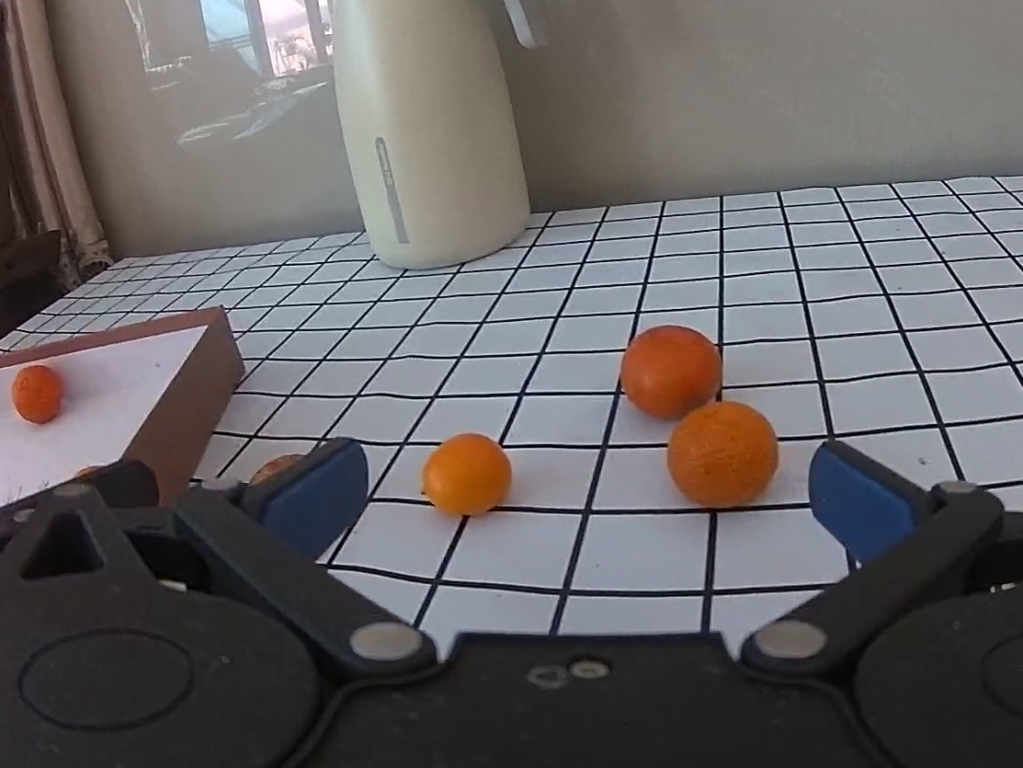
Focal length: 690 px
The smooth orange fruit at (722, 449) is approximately 3.9 cm in width.
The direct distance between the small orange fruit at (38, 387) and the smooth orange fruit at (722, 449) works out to 42.7 cm.
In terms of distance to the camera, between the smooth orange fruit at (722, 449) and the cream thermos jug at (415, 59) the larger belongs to the cream thermos jug.
